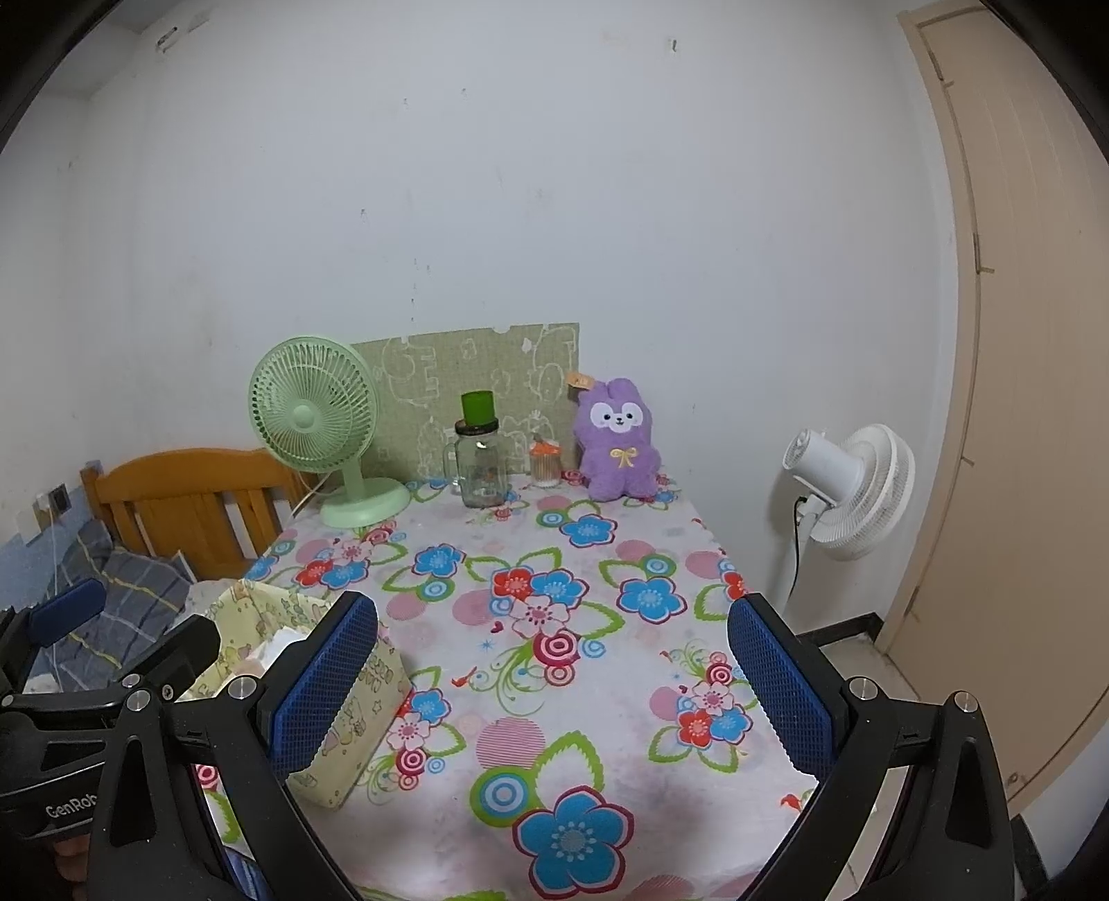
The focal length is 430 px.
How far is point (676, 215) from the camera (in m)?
0.67
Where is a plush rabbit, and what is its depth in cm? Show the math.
Position in the image: (621, 441)
Endpoints: (575, 442), (652, 439)
Size in the image = √((652 - 575)² + (442 - 439)²) = 77 px
Real size ≈ 13.3 cm
Depth = focal length × real size / size in the image = 430 × 13.3 / 77 = 74.3 cm
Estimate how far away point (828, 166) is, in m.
0.60
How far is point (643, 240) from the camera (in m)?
0.69
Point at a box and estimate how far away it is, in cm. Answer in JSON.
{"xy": [367, 719], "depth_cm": 28.6}
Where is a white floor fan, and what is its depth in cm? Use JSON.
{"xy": [853, 489], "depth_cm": 67.8}
